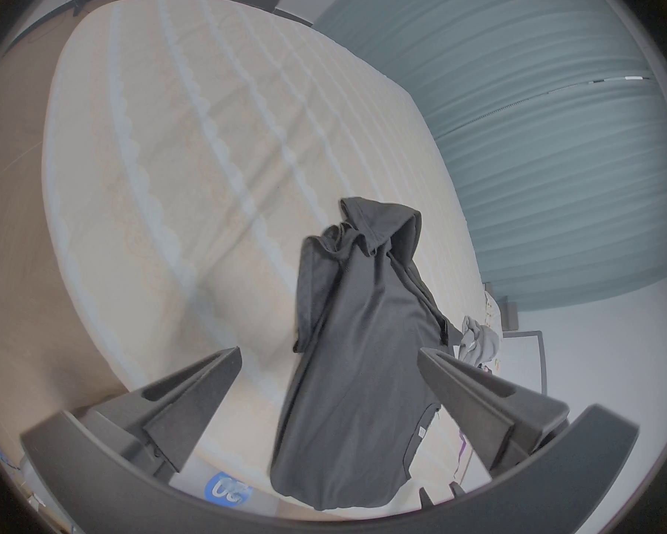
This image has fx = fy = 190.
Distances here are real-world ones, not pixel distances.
The estimated distance from pixel (183, 115) to pixel (391, 160) is 39 cm.
The range from the camera to pixel (285, 429) is 14 cm.
Measured from the camera, the closer of pixel (326, 215) and pixel (261, 338) is pixel (261, 338).
Pixel (183, 115) appears at a camera distance of 12 cm.
The scene depth at pixel (201, 162) is 13 cm.
The camera sees pixel (391, 160) at a depth of 38 cm.
The distance between the lens and pixel (491, 201) is 115 cm.
